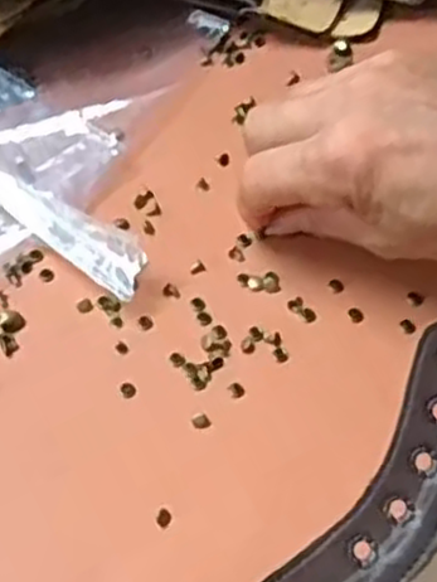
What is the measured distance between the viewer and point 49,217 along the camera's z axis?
1.131ft

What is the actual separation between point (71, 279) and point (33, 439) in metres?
0.068

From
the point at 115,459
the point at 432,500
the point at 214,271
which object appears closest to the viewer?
the point at 432,500

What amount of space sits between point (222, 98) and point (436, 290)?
0.432 ft

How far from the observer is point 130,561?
0.288 m

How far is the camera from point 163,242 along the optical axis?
1.173 ft

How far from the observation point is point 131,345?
33.0 cm

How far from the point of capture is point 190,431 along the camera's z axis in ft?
1.017

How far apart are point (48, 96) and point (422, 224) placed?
18.7cm

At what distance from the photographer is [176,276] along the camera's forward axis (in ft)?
1.138

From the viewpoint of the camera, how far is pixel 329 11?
41.6 centimetres

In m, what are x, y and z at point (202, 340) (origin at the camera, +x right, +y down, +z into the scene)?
(-0.006, 0.019, 0.330)

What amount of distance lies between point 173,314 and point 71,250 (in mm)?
46

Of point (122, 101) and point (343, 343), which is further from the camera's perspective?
point (122, 101)

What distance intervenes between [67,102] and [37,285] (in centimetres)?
9.3

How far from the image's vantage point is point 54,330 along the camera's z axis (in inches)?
13.20

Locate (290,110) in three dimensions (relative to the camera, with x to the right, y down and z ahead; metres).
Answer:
(0.025, -0.062, 0.311)

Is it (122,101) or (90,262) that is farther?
(122,101)

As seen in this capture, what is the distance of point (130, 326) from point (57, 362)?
3.0 centimetres

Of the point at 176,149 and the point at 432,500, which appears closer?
the point at 432,500

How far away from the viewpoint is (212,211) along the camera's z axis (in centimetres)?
36.6

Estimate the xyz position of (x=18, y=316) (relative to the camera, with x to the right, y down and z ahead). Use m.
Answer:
(-0.077, 0.010, 0.338)

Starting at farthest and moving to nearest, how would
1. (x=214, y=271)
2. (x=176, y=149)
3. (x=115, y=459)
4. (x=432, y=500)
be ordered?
(x=176, y=149) > (x=214, y=271) > (x=115, y=459) > (x=432, y=500)
